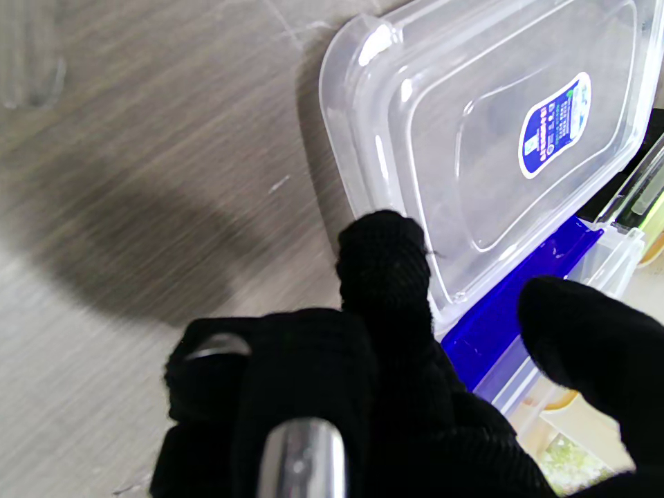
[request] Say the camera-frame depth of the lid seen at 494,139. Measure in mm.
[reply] 178 mm
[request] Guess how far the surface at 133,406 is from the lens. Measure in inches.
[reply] 5.1 in
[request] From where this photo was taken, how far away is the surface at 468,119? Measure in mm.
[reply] 159 mm
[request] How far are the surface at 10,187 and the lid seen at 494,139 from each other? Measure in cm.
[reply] 17.9 cm
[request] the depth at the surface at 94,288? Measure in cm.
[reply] 10.3 cm
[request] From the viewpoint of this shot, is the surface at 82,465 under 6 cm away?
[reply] no
